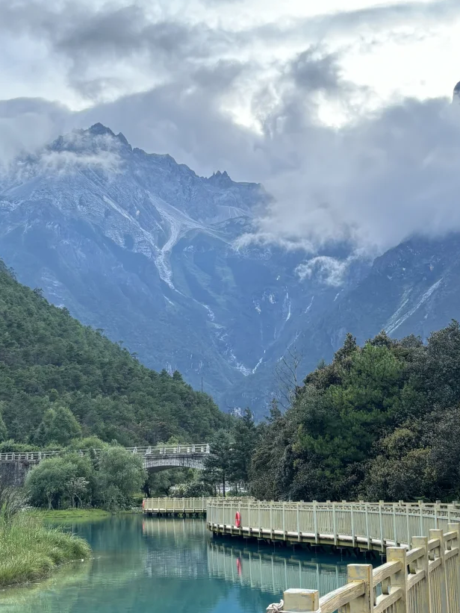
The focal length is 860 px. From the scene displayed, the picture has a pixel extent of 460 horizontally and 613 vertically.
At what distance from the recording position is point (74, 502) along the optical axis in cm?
7853

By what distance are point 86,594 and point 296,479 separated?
2499 cm

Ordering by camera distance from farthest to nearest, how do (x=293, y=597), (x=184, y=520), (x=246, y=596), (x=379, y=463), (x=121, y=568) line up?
(x=184, y=520) → (x=379, y=463) → (x=121, y=568) → (x=246, y=596) → (x=293, y=597)

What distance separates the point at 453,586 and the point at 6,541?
75.3 feet

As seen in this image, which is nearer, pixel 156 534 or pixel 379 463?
pixel 379 463

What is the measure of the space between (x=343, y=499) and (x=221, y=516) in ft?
26.2

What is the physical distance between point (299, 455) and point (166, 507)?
30045 mm

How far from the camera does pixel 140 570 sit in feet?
114

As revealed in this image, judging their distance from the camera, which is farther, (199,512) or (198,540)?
(199,512)

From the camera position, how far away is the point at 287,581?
30.4 meters

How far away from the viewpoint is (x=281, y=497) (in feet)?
175

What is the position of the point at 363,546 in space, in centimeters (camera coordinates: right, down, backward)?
(480, 863, -3204)

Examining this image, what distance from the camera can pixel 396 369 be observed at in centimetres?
4663

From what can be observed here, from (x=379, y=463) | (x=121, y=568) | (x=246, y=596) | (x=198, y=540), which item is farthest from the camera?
(x=198, y=540)

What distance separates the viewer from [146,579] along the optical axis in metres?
32.0

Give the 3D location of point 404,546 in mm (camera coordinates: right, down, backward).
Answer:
(1525, 2095, -7785)

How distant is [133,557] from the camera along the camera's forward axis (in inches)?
1573

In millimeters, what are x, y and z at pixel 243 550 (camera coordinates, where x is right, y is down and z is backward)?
(658, 11948, -43521)

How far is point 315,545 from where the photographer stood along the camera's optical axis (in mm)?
37021

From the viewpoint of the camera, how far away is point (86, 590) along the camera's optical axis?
27.6 meters

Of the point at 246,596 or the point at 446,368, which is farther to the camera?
the point at 446,368

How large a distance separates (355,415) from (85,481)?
38497 mm

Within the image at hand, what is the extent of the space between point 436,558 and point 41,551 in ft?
84.8
